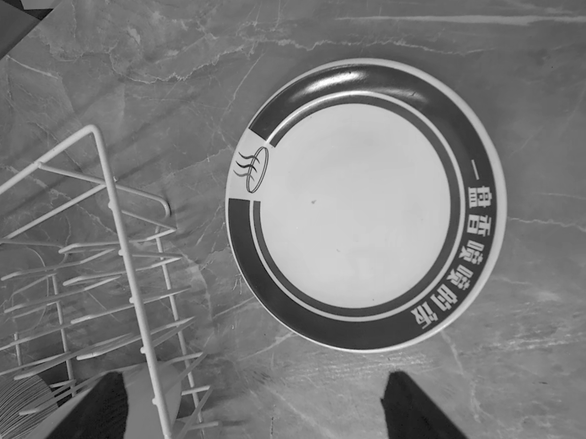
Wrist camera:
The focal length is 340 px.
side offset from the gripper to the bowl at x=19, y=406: 8.8 inches to the left
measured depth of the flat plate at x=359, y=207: 9.4 inches
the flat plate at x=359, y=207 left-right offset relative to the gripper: 2.8 inches to the right
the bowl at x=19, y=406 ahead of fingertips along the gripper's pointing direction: 5.6 inches
